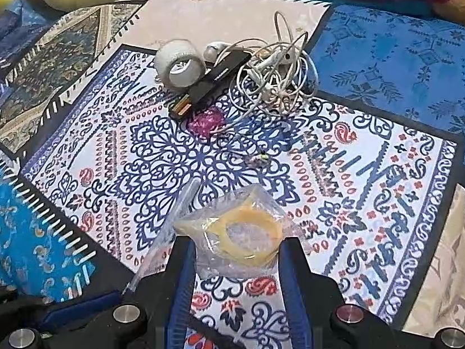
Using the camera axes x right, y up, z backward, what are the x, y, z coordinates of the white tape roll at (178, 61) in cm?
(-4.1, 7.8, -25.6)

